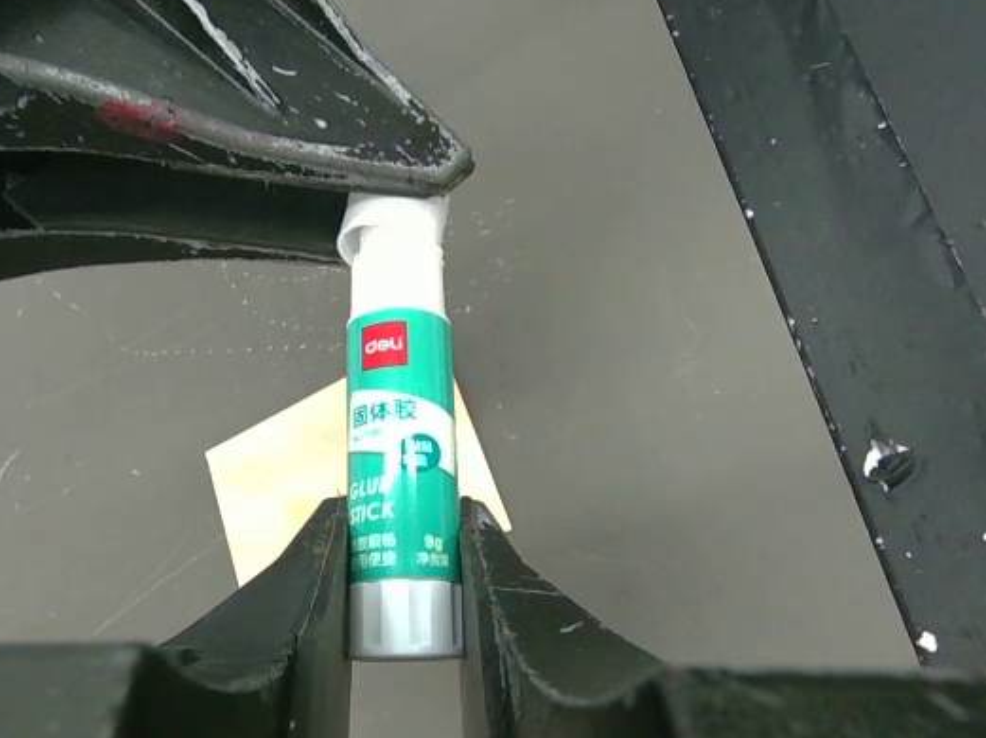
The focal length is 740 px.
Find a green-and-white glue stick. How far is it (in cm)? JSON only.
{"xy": [404, 508], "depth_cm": 11.8}
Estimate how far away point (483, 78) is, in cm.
40.2
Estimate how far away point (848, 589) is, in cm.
28.4
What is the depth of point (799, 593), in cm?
29.1
